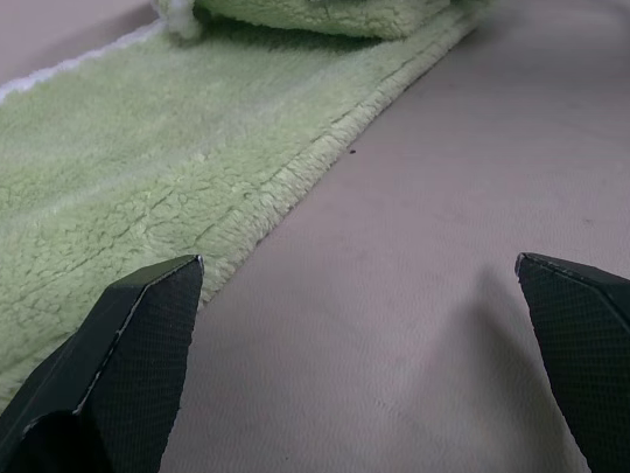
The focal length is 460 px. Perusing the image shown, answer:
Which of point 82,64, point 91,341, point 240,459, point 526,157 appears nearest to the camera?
point 91,341

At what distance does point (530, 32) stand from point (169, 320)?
0.20m

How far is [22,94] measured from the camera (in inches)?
6.79

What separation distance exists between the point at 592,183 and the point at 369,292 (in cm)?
7.9

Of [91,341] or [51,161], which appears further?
[51,161]

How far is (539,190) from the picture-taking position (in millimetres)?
135

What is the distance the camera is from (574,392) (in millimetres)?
79

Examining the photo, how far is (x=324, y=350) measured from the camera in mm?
104

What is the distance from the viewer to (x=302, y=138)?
14.0cm

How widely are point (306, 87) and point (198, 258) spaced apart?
0.08 m

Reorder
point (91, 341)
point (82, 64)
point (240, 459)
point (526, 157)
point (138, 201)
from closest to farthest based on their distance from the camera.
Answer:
point (91, 341) → point (240, 459) → point (138, 201) → point (526, 157) → point (82, 64)

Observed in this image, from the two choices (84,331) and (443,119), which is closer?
(84,331)

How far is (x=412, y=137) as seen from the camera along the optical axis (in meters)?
0.15

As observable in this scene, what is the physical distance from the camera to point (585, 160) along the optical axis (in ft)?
0.47

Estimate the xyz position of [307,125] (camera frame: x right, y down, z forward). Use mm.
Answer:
(-2, -35, 143)

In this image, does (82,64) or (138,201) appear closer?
(138,201)

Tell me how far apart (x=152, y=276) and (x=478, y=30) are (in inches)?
7.28

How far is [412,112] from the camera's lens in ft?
0.53

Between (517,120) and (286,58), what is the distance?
0.291 ft

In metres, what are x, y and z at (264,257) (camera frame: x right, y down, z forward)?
(-0.013, 0.005, 0.121)

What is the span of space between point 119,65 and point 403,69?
113mm

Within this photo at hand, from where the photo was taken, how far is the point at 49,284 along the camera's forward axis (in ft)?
0.33

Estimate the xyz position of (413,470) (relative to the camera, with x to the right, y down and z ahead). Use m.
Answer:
(0.019, 0.044, 0.087)
